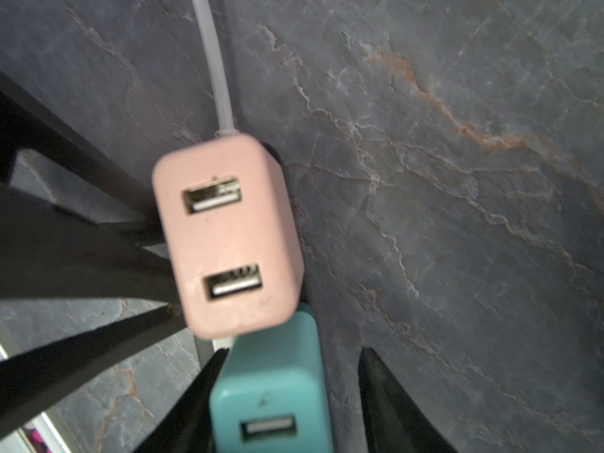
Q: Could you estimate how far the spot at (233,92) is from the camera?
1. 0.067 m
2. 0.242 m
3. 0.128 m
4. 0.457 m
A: 3.
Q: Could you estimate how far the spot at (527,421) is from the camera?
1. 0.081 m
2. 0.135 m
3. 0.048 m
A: 2.
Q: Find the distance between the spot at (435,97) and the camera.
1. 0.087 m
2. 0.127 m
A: 2.
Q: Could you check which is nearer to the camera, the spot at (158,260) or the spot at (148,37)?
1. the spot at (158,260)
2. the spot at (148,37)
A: 1.
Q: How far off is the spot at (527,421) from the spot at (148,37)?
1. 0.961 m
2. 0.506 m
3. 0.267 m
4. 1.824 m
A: 3.
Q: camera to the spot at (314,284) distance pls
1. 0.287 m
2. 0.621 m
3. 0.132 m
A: 3.
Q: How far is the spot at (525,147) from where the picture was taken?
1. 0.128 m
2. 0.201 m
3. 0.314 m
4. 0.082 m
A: 1.
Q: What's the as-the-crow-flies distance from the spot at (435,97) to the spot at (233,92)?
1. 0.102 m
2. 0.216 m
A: 1.
